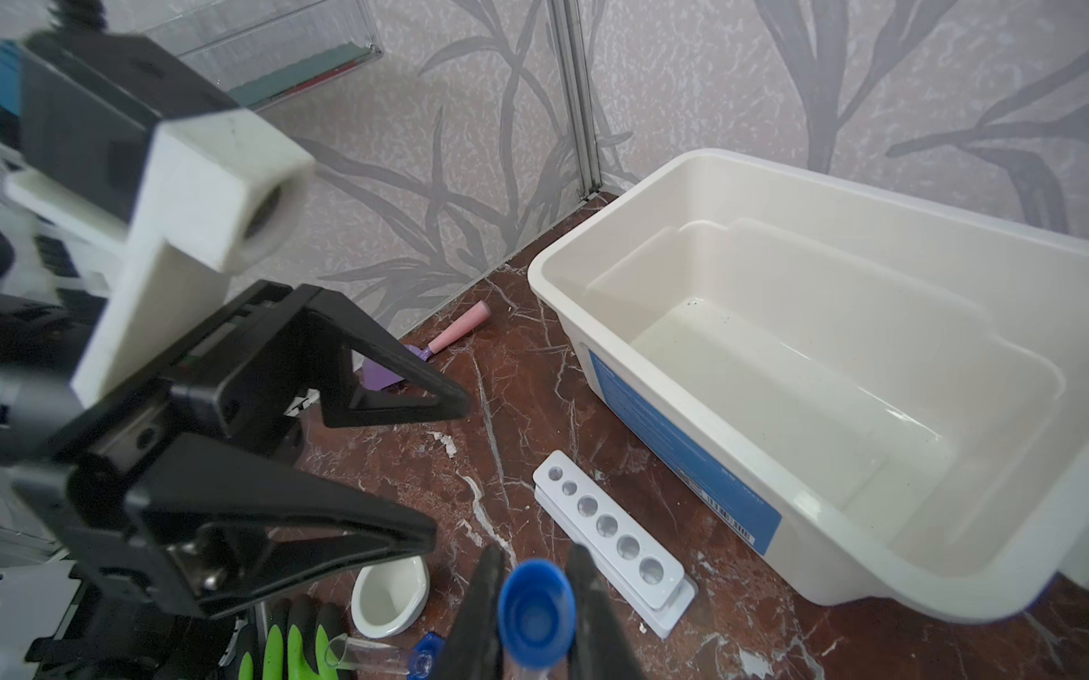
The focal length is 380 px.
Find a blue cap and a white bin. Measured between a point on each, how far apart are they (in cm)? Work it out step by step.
Blue cap: at (535, 598), depth ~ 7.5 cm
White bin: at (834, 338), depth ~ 36.6 cm
Offset across the image ~ 29.3 cm
Depth offset = 36.6 - 7.5 = 29.1 cm
Straight-line distance = sqrt(offset across the image**2 + depth offset**2) = sqrt(29.3**2 + 29.1**2) = 41.3 cm
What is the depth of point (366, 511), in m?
0.120
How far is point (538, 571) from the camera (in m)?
0.075
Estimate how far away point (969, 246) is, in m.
0.254
